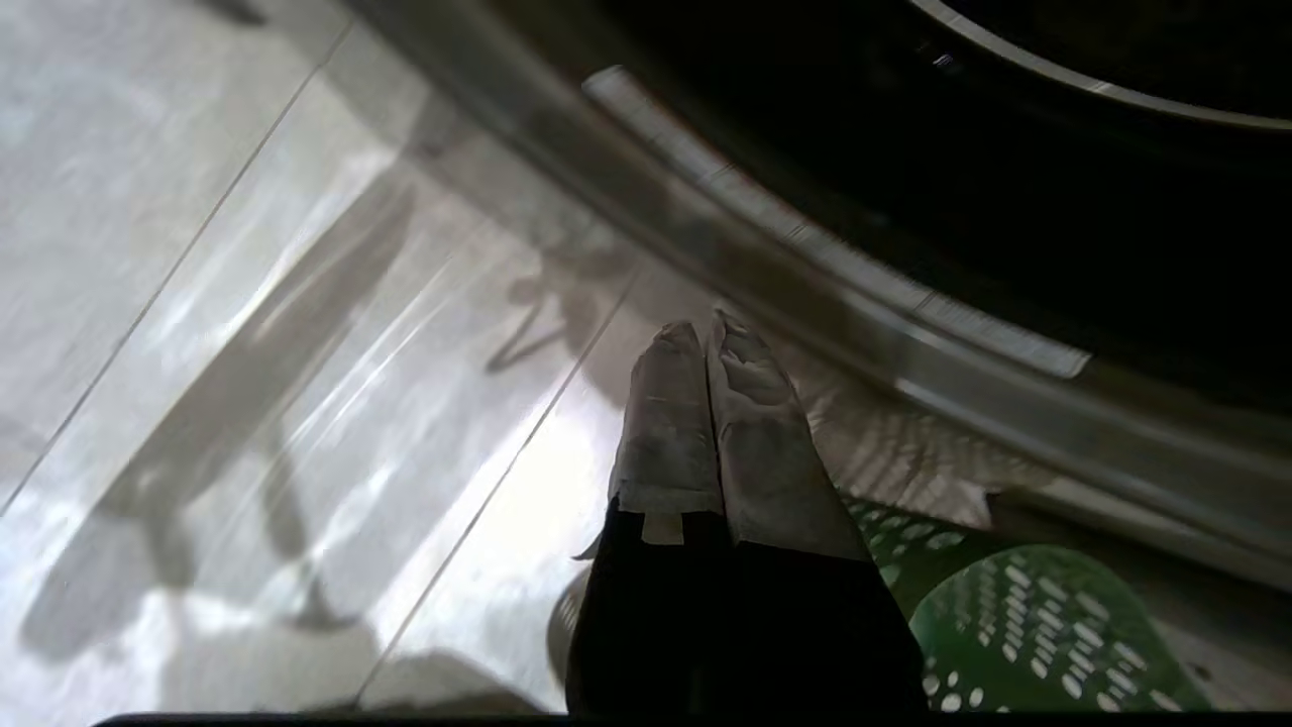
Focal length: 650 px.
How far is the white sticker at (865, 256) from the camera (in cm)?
26.9
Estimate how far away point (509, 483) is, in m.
0.592
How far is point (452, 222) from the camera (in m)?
0.581
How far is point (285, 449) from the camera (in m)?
0.569
